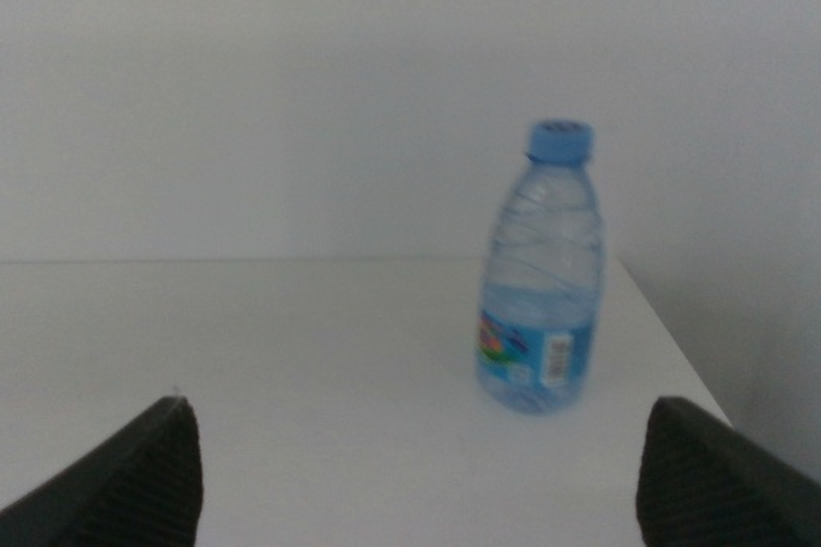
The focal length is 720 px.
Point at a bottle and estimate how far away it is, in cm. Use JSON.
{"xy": [544, 264], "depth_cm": 36.8}
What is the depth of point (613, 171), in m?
0.566
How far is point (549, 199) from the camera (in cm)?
35.4
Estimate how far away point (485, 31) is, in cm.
51.5
